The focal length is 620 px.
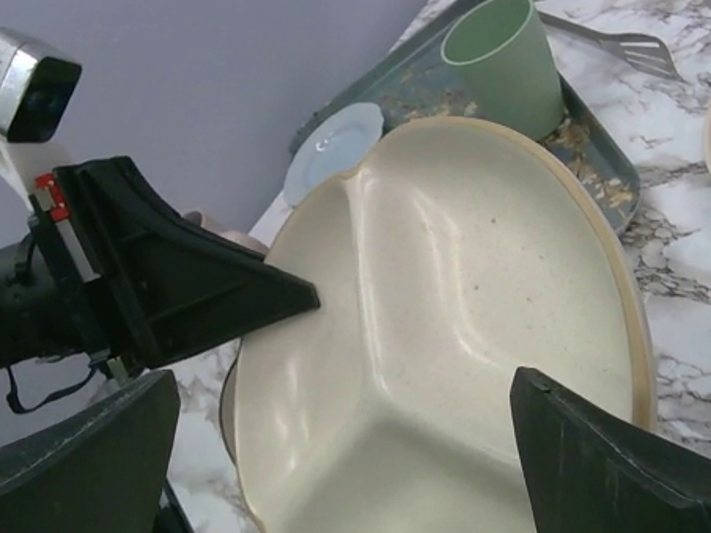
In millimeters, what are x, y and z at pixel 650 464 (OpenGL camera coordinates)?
(41, -28, -84)

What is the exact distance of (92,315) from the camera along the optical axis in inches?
10.80

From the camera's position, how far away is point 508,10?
50.6 centimetres

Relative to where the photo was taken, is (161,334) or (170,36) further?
(170,36)

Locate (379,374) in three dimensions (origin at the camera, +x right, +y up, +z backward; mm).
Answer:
(9, -40, -225)

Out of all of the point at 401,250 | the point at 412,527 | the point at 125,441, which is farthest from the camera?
the point at 401,250

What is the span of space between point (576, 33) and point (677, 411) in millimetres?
388

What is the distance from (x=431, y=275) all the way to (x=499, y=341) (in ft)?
0.13

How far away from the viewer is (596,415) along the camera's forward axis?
0.11m

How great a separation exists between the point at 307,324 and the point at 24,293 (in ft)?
0.43

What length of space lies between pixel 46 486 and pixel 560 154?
49.4 centimetres

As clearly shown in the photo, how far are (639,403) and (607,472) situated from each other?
2.80 inches

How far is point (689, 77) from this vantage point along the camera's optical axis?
0.48 meters

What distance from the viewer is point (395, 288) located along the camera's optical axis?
24.0 cm

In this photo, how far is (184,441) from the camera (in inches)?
25.09

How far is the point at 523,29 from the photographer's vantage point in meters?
0.46

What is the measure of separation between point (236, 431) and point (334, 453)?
73 mm

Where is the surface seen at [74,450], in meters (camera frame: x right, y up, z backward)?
(-0.045, -0.030, -0.098)

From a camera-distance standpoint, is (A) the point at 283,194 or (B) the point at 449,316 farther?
(A) the point at 283,194

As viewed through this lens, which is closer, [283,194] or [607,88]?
[607,88]

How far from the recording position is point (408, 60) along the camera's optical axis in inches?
30.43

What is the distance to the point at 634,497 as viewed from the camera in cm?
7.9

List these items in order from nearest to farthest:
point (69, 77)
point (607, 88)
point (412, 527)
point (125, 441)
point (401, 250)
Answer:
1. point (125, 441)
2. point (412, 527)
3. point (401, 250)
4. point (69, 77)
5. point (607, 88)
